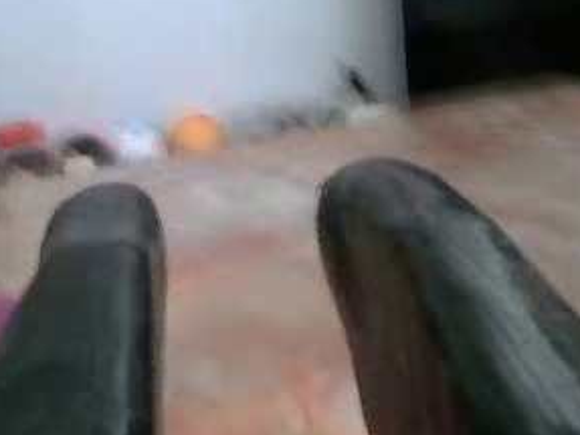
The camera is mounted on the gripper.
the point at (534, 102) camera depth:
96.1 centimetres.
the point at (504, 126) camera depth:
89.7 centimetres.
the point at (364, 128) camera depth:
93.8 centimetres.
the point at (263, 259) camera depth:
58.8 centimetres.
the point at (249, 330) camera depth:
47.5 centimetres.
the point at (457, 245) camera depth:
7.8 centimetres.
